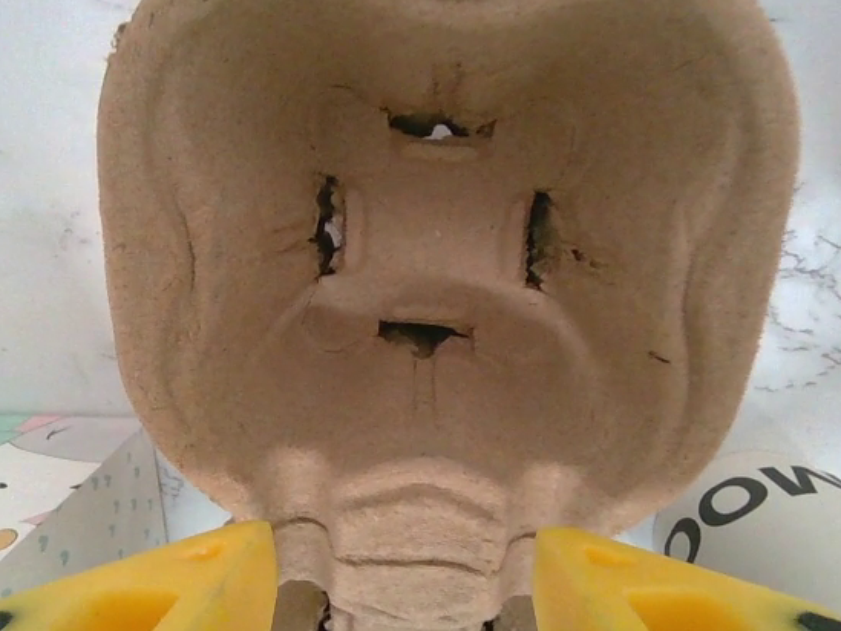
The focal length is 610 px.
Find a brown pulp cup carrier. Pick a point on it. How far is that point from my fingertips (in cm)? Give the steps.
Where the fingertips would meet: at (404, 549), depth: about 9.3 cm
Brown pulp cup carrier: at (443, 207), depth: about 13.4 cm
Forward = object depth - fingertip depth = 13.4 - 9.3 = 4.1 cm
Right of the fingertips: about 0.9 cm
Down from the fingertips: about -6.0 cm
Straight-line distance = sqrt(forward^2 + right^2 + down^2) = sqrt(4.1^2 + 0.9^2 + (-6.0)^2) = 7.3 cm
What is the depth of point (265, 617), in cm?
8.8
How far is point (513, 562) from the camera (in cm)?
11.4
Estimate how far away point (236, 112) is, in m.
0.100
